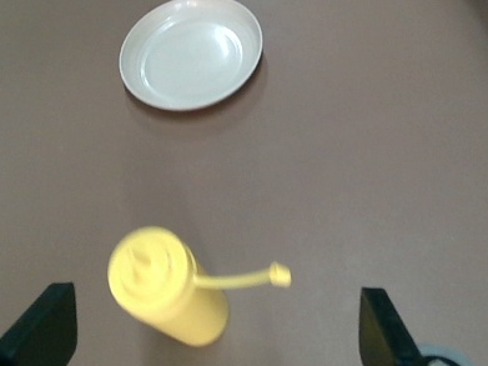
what depth is the yellow squeeze bottle at
34 centimetres.
Based on this wrist cam shot, is the yellow squeeze bottle left of where the TCP is now? Reply YES or NO.
YES.
